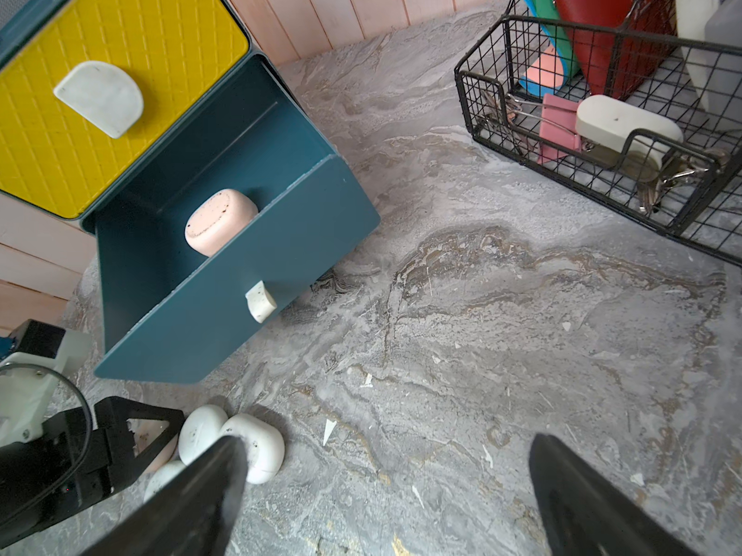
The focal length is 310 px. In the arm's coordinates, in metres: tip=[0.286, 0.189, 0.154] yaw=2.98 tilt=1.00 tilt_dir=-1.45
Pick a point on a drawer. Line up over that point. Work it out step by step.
Drawer: pixel (35, 151)
Where the gripper would land: (476, 450)
Error right in the image ≈ -0.223 m
Error up in the image ≈ 0.153 m
Image right, in the arm's axes = (cos(yaw), sin(yaw)) = (cos(2.98), sin(2.98)) = (-0.987, 0.161)
Image up, in the arm's axes = (-sin(yaw), cos(yaw)) = (-0.161, -0.987)
Move = error right · image right + error up · image up = -0.223 · (-0.987, 0.161) + 0.153 · (-0.161, -0.987) = (0.195, -0.187) m
New position = tip + move = (0.286, 0.189) + (0.195, -0.187) = (0.481, 0.002) m
Distance to move = √(0.195² + (-0.187)²) = 0.270 m
Lined up before moving (within 0.02 m)? 0.270 ≥ 0.02, so no
